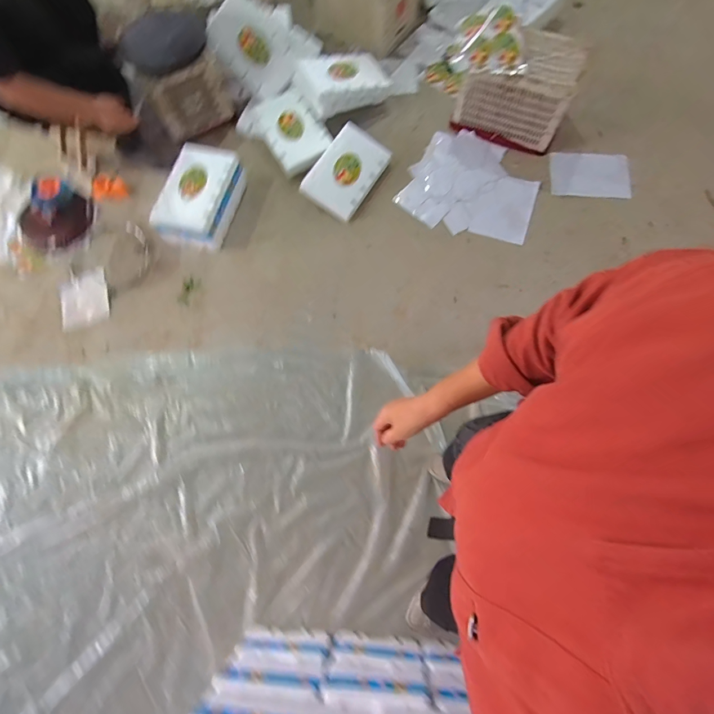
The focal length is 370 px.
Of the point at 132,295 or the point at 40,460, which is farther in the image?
the point at 132,295

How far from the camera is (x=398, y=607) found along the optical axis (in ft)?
3.716

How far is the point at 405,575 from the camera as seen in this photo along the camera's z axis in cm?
116.8

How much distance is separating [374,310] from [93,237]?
118.3 cm

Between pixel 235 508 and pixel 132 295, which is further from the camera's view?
pixel 132 295

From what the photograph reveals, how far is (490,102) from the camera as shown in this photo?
144.1cm

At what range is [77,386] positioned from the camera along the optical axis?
4.533 feet

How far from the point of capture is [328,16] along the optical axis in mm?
1600

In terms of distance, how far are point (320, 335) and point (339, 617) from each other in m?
0.925

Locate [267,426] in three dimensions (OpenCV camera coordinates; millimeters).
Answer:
(-321, 250, 1317)

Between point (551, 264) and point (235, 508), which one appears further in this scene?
point (551, 264)

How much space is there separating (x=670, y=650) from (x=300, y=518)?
1.221 metres

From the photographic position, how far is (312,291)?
1434 mm

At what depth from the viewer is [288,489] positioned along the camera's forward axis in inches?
49.47

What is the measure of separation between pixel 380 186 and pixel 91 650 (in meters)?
1.917

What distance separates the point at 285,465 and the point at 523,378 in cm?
102.3

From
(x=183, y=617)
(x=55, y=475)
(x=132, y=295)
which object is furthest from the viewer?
(x=132, y=295)

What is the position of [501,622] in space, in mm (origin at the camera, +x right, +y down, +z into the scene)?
(90, 166, 228)

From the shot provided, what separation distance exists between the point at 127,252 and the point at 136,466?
860mm

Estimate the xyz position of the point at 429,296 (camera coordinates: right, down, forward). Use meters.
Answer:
(0.284, -0.238, 1.438)

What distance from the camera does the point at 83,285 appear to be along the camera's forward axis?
145.1 cm

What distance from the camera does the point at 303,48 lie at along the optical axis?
153.8cm

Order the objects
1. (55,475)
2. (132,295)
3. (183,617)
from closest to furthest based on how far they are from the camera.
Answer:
(183,617) < (55,475) < (132,295)
